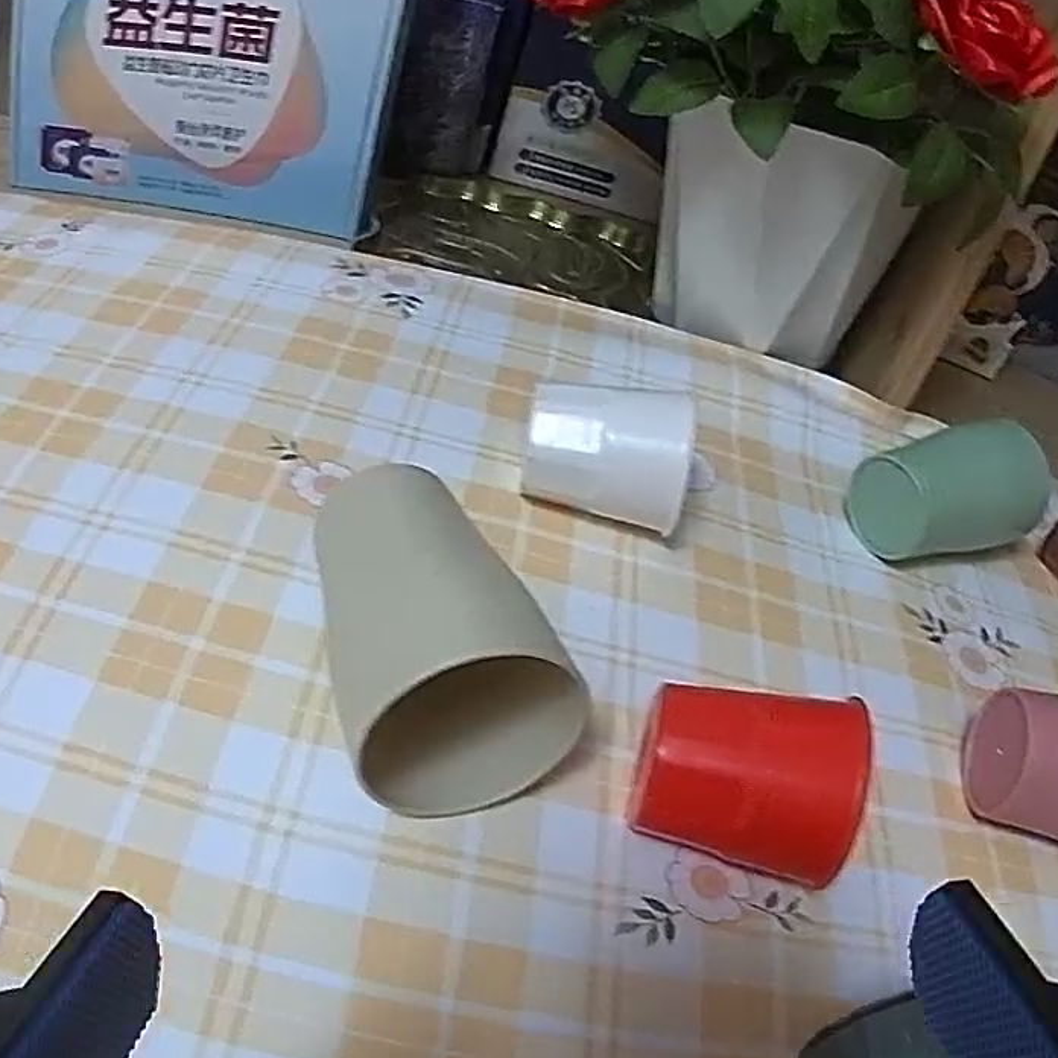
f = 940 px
Question: Suppose a caption reads 'the red cup at pixel (742, 777) appears on the right side of the grey cup at pixel (462, 701)'. Is the caption correct?
Answer: Yes

Question: Which side of the grey cup at pixel (462, 701), left or right in the image, would need padding to protect it from a sideways knock against the red cup at pixel (742, 777)?
Answer: Right

